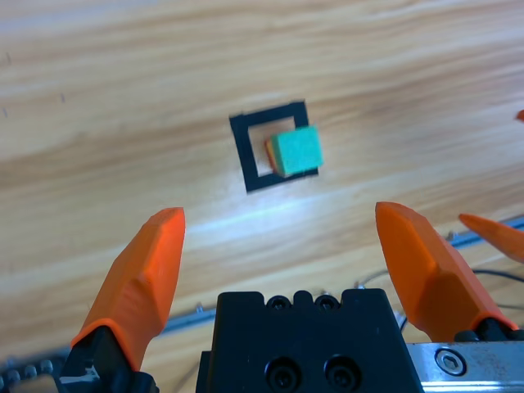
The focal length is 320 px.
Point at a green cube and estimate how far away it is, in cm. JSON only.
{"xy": [297, 151], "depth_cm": 35.1}
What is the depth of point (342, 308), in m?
0.074
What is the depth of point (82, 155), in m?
0.397
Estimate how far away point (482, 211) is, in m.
0.487
